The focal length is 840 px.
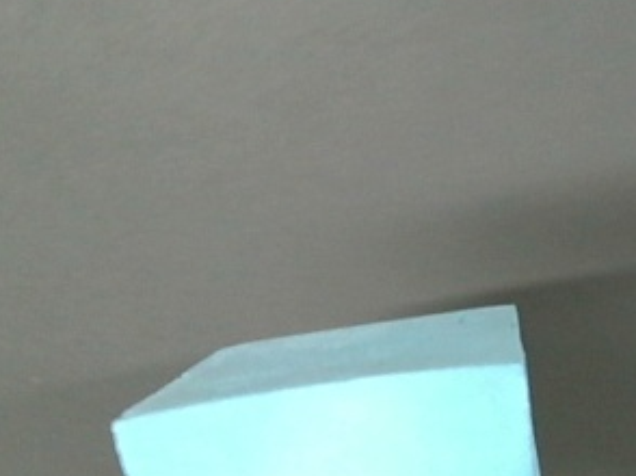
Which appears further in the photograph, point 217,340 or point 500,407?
point 217,340

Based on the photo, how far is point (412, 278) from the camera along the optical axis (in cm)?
27.5

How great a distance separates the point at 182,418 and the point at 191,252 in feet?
0.544

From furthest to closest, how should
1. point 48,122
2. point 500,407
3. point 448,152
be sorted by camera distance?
point 48,122, point 448,152, point 500,407

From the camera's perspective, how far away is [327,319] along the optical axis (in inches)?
11.13

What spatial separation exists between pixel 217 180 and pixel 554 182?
0.108 metres

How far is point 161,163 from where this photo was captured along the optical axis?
0.930 ft

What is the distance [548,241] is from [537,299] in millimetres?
20

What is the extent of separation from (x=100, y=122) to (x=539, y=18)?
5.59 inches

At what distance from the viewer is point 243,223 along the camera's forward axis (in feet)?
0.925

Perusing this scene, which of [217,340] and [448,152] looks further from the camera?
[217,340]

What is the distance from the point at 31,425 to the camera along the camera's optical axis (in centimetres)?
30.9

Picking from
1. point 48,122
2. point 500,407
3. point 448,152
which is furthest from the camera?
point 48,122

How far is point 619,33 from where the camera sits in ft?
0.820

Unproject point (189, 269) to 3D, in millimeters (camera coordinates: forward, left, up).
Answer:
(288, 42, -11)

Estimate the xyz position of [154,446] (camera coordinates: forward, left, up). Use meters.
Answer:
(0.125, 0.024, -0.031)

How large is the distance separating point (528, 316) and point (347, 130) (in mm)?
84

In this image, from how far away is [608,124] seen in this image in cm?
25.5

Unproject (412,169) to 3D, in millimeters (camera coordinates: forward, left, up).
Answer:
(269, -30, 21)

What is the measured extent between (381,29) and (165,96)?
0.072m

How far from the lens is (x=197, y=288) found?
0.289 meters

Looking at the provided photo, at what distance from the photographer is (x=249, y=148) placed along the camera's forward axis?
0.909 feet

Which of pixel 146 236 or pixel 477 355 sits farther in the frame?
pixel 146 236
